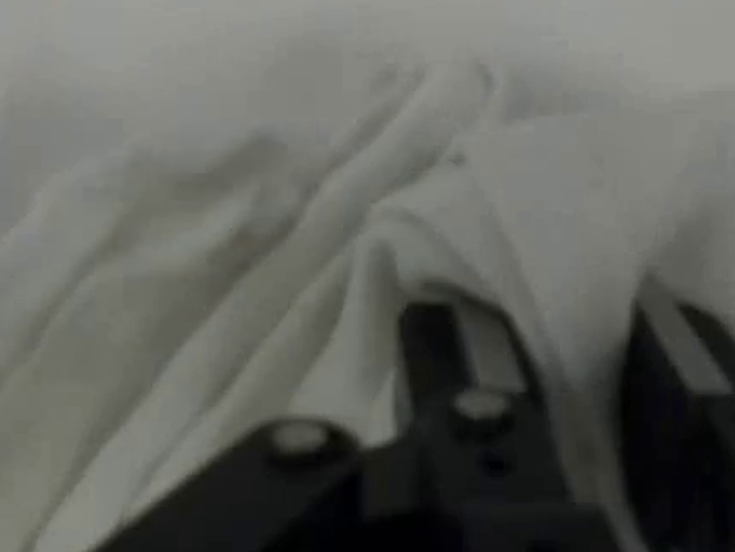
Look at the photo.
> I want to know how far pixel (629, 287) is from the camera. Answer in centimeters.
Approx. 15.7 centimeters
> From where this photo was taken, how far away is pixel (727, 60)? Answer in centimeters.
Approx. 20.2 centimeters
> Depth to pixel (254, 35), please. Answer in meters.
Approx. 0.197 meters
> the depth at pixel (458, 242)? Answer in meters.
Approx. 0.159 meters
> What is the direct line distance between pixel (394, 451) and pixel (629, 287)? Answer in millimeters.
Approx. 42 millimeters
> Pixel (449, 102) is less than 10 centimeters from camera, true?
No
